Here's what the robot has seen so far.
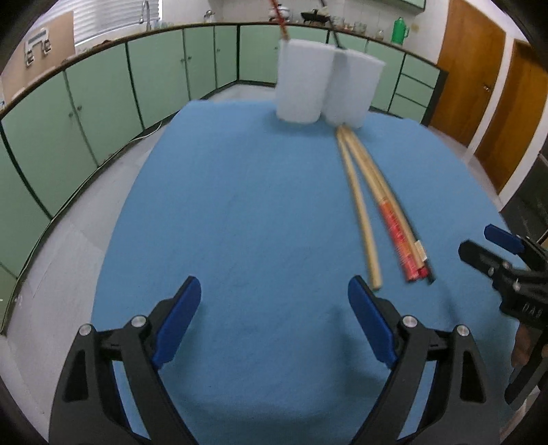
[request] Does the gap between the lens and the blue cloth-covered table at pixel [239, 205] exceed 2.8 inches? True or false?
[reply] True.
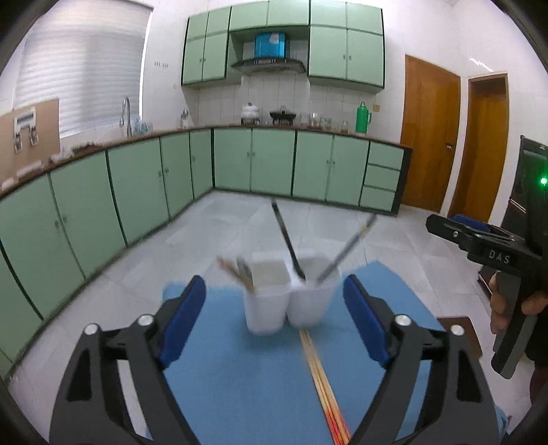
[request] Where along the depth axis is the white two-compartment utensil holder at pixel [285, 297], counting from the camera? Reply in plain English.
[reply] Roughly 11.1 inches from the viewpoint.
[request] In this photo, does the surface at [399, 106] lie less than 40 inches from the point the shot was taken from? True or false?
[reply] False.
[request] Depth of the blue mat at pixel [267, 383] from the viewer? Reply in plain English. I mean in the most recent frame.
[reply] I'd estimate 9.9 inches.
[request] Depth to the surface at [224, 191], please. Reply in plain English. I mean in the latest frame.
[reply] Roughly 98.3 inches.
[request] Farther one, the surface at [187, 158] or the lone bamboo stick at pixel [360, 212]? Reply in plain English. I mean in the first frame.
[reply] The surface at [187, 158] is the more distant one.
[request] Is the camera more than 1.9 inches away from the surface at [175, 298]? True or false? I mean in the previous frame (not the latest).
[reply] True.
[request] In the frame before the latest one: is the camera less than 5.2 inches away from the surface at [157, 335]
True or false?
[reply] True.
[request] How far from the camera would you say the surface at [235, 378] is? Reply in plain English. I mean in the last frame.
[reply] Looks like 10.1 inches.
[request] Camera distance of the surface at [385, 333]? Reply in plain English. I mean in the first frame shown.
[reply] Approximately 2.7 inches.
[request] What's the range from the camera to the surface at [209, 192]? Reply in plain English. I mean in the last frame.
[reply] I'd estimate 96.3 inches.
